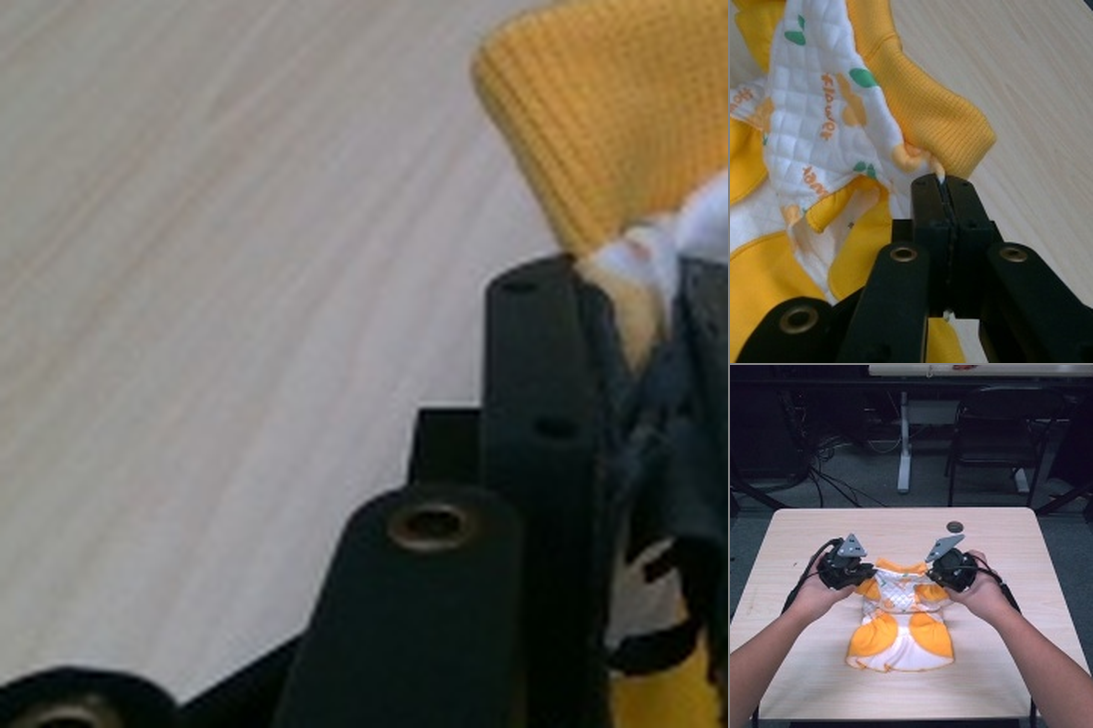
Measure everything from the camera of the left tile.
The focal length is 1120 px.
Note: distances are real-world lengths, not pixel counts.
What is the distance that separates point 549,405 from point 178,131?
0.229 metres

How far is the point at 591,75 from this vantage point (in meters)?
0.094

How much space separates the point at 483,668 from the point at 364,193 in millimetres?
216

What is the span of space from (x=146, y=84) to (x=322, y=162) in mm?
58

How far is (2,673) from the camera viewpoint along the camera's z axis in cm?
24.2

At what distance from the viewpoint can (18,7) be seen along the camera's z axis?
1.067 ft

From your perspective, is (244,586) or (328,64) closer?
(244,586)

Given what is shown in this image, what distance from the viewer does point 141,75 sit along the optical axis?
0.993 ft

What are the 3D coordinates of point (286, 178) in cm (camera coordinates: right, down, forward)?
(-1.8, -4.5, 27.6)

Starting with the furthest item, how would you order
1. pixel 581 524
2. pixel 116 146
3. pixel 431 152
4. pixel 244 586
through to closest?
pixel 116 146 → pixel 431 152 → pixel 244 586 → pixel 581 524

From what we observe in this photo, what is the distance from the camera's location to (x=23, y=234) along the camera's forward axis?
290 millimetres

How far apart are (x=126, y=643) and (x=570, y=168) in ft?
0.562

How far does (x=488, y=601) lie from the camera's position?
0.065 metres

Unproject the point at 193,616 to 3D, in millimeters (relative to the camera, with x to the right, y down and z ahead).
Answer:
(-33, 50, 236)

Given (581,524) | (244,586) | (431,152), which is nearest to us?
(581,524)

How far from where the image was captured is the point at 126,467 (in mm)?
254

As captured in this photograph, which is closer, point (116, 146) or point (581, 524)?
point (581, 524)

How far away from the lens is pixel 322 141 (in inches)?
10.94

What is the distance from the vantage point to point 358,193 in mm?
269

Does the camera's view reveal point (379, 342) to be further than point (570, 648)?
Yes

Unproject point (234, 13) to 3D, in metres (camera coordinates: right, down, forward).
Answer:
(-0.034, -0.094, 0.304)

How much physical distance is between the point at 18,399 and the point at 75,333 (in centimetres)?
1.9

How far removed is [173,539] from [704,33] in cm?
17.8
